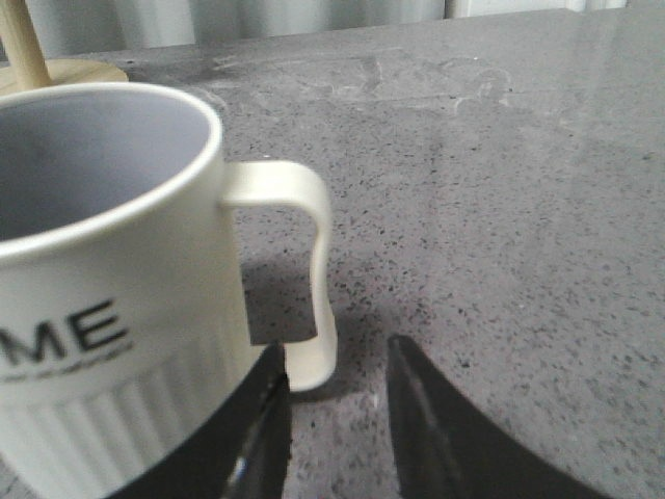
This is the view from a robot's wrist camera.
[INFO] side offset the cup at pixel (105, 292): left: 4.5 centimetres
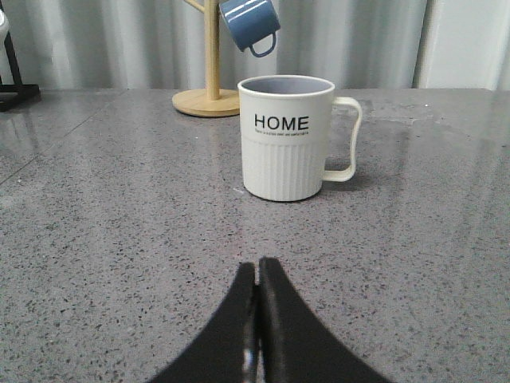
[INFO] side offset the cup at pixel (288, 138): right: 2.4 centimetres
